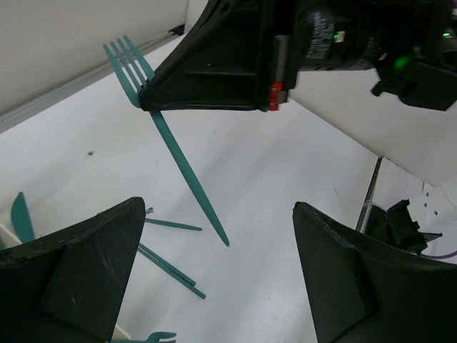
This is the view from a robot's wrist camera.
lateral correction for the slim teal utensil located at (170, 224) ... left
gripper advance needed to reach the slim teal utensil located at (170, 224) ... 17.5cm
